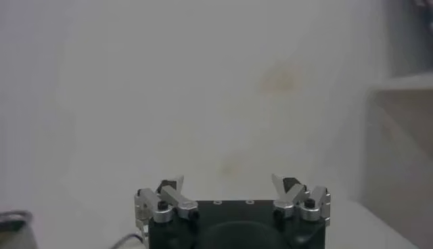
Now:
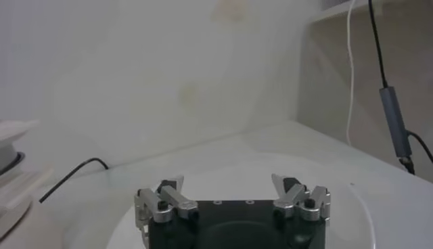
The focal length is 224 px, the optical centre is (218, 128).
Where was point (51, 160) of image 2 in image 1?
[92, 231]
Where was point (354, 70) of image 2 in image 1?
out of view
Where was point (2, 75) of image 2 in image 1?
[60, 150]
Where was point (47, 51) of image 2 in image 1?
[98, 127]
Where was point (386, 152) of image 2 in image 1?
out of view
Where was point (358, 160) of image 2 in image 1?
out of view
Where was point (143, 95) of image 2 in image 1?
[184, 169]
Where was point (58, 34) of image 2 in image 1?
[109, 111]
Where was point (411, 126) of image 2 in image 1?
out of view
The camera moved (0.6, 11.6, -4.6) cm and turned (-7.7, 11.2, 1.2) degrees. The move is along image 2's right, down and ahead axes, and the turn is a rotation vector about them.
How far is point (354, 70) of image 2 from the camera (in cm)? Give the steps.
Same point in image 1: out of view, so can't triangulate
Depth by eye ~ 64.3 cm
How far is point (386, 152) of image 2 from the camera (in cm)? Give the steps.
Same point in image 1: out of view, so can't triangulate
Depth by eye ~ 71.3 cm
